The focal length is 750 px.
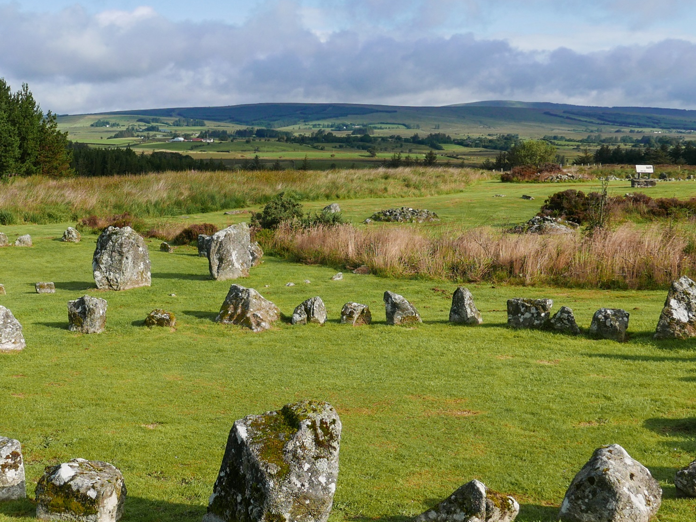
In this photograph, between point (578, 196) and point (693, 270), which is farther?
point (578, 196)

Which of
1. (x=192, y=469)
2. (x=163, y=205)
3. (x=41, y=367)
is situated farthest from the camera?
(x=163, y=205)

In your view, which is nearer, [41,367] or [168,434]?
[168,434]

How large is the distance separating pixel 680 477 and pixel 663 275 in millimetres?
15005

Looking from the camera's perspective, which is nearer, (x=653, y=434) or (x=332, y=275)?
(x=653, y=434)

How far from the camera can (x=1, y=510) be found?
21.6 ft

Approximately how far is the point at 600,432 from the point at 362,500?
378cm

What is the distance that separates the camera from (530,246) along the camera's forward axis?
22.7 metres

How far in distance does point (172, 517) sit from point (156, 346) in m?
7.76

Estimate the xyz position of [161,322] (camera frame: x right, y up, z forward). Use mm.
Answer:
(-3926, -1289, 15483)

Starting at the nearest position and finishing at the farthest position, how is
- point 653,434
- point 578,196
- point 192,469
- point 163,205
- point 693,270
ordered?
1. point 192,469
2. point 653,434
3. point 693,270
4. point 578,196
5. point 163,205

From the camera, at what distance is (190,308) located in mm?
17377

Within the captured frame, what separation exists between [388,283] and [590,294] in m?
5.26

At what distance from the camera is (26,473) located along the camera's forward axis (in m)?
7.58

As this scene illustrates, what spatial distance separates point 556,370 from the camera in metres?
12.8

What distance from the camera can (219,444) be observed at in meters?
8.97

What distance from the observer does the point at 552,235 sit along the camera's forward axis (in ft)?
79.0

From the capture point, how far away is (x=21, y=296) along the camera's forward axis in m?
18.2

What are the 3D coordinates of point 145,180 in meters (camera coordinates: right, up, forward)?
(-12.77, 5.05, 46.49)

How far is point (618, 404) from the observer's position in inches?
424

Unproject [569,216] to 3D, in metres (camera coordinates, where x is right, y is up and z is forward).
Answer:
(9.19, 1.87, 33.05)

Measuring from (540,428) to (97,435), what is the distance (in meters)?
5.54

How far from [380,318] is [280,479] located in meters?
10.9
